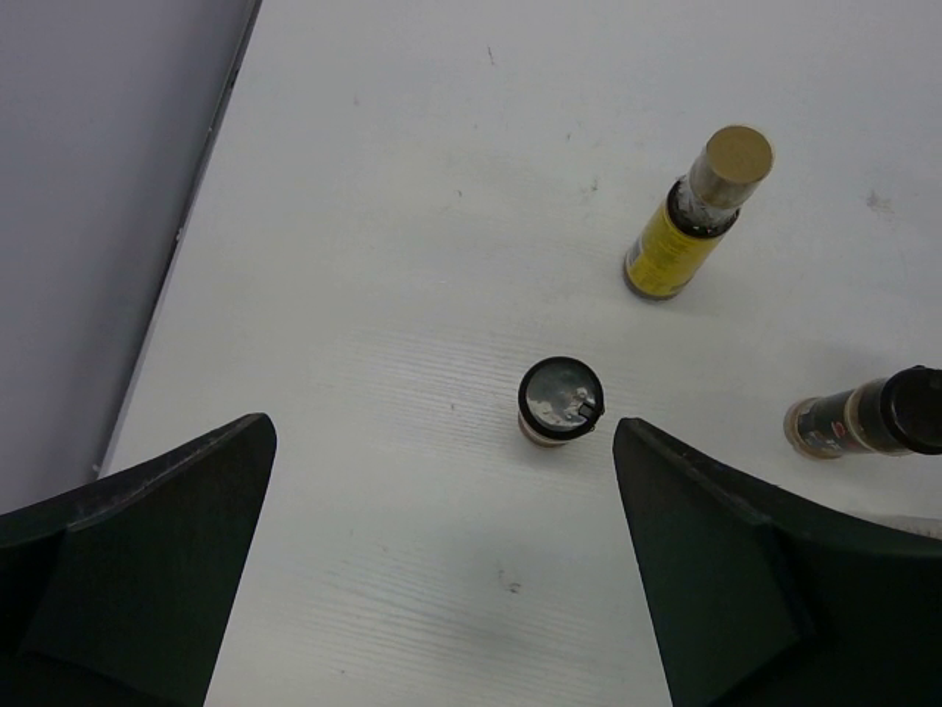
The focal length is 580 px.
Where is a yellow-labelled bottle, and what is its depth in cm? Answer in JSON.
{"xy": [698, 212], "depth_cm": 27.2}
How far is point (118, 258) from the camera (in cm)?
42.5
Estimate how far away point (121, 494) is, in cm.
9.1
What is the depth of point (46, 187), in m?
0.358
